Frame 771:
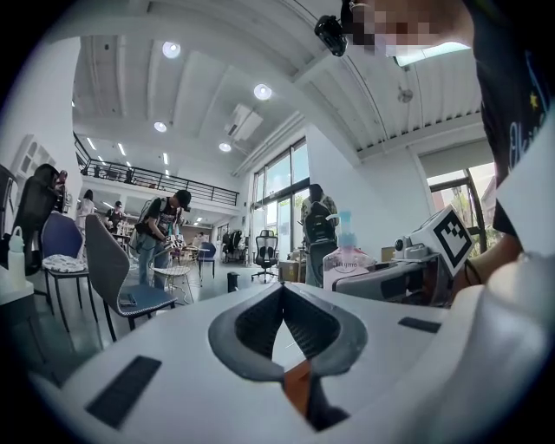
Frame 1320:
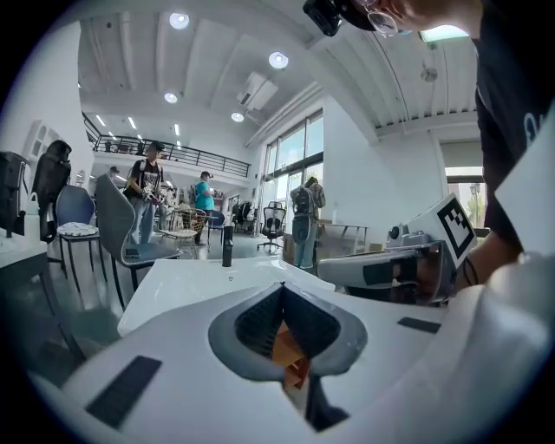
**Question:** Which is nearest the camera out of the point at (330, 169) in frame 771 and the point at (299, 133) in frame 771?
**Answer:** point at (330, 169) in frame 771

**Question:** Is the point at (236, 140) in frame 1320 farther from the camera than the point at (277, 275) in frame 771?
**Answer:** Yes.

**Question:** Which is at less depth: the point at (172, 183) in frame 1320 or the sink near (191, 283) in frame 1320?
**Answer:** sink near (191, 283) in frame 1320

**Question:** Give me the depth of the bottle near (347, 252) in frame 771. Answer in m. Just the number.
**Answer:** 0.16

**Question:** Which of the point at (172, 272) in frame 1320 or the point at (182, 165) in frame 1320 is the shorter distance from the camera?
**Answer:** point at (172, 272) in frame 1320

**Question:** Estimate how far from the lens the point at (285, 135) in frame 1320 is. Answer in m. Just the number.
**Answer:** 4.65

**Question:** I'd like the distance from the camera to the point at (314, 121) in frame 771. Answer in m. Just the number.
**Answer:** 1.42

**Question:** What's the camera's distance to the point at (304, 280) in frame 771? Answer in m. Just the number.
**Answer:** 2.22

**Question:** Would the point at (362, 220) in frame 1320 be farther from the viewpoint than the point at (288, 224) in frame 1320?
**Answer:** No.

